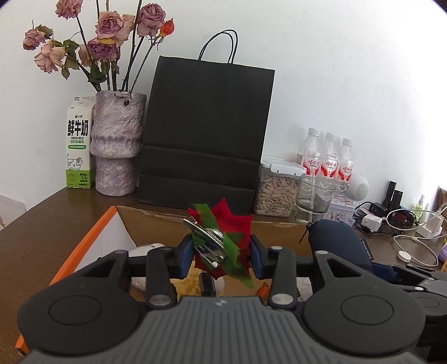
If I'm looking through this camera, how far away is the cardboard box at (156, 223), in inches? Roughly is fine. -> Roughly 11 in
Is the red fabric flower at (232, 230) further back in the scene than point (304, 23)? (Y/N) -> N
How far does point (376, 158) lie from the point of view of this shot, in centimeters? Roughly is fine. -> Roughly 57 cm
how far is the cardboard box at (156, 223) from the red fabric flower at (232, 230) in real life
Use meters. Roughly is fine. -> Roughly 0.16 m
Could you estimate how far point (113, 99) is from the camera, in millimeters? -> Roughly 372 mm
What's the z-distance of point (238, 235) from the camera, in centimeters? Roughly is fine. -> Roughly 14 cm
